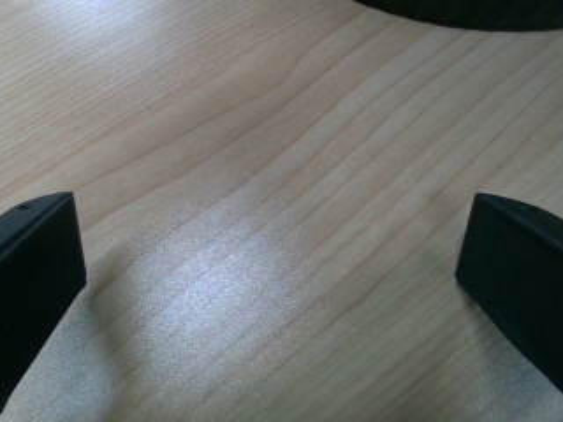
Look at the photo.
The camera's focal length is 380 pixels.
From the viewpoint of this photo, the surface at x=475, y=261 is 8.5 cm away.
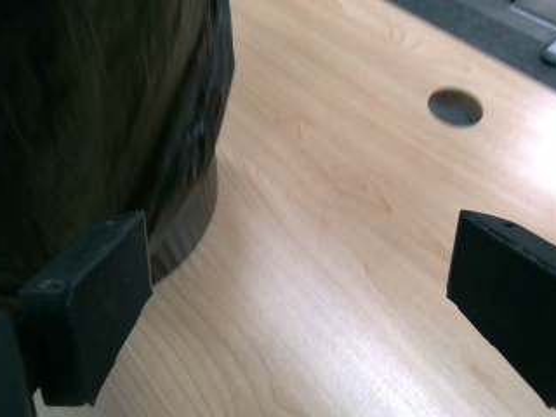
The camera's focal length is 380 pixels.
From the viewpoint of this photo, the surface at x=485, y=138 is 34.1 cm away.
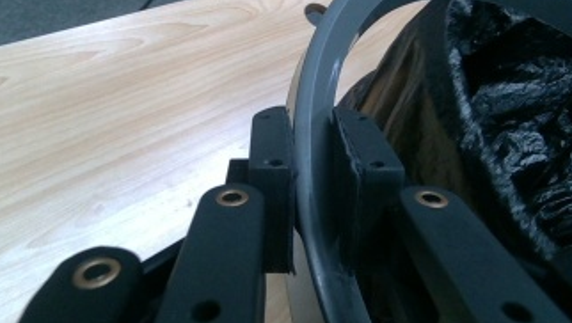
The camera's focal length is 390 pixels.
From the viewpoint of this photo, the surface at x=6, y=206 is 33.0 cm away.
